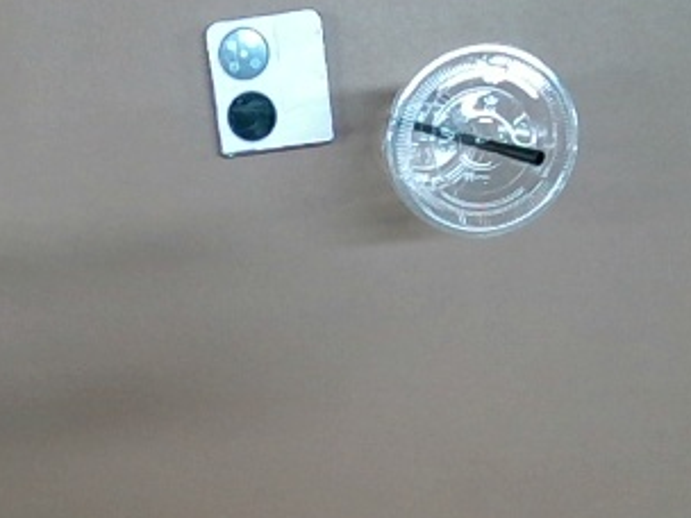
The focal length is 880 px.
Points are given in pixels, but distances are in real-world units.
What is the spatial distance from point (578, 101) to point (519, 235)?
0.096 metres

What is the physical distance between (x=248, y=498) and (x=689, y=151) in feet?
1.272

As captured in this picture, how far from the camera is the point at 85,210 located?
0.585 metres

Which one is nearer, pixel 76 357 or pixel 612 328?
pixel 76 357

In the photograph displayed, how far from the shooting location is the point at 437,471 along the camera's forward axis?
2.108 feet

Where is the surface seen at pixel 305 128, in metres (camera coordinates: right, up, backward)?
(-0.028, 0.086, -0.592)

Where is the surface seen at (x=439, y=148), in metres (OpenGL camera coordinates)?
(0.047, 0.056, -0.469)

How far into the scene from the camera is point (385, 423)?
2.074ft

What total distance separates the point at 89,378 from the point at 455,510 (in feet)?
0.927

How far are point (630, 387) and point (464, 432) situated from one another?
0.399 ft

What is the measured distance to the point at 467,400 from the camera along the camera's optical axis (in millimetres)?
636

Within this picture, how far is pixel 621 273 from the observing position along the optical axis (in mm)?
635

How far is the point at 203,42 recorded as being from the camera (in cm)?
57.9

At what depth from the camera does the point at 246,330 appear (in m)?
0.610

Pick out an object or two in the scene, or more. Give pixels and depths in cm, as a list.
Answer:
- black straw (489, 146): 46.5 cm

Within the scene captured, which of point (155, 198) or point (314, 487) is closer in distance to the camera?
point (155, 198)

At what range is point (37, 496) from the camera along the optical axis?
61.1cm
